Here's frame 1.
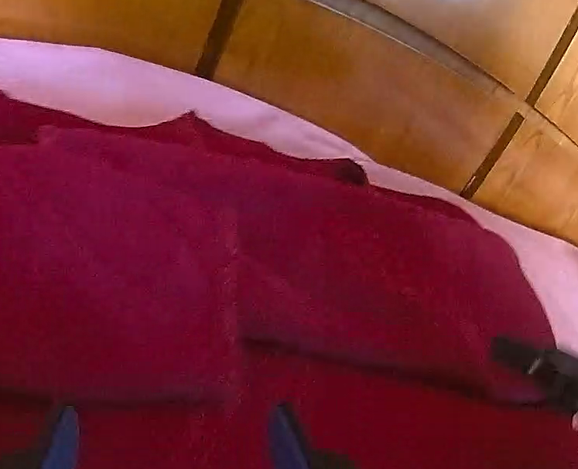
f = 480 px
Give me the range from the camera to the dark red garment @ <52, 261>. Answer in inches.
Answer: 6.4 inches
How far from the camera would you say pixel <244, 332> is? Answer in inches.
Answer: 7.4 inches
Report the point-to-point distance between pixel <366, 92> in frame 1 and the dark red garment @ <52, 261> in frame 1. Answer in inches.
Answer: 15.7 inches
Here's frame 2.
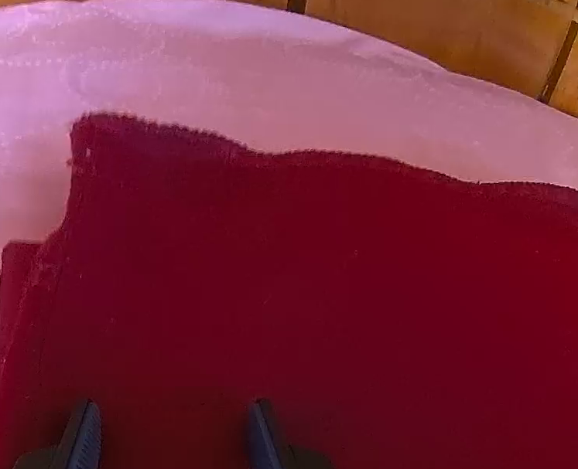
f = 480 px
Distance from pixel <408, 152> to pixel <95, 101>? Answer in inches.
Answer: 8.0 inches
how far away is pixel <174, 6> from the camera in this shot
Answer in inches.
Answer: 16.6 inches
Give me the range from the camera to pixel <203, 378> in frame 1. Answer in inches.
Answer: 6.4 inches
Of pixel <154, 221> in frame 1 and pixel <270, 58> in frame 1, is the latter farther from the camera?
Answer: Yes
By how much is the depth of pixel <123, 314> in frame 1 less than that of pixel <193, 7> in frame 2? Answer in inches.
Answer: 10.4 inches
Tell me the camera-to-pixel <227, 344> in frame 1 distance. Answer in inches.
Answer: 6.9 inches
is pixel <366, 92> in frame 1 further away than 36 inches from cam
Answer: No
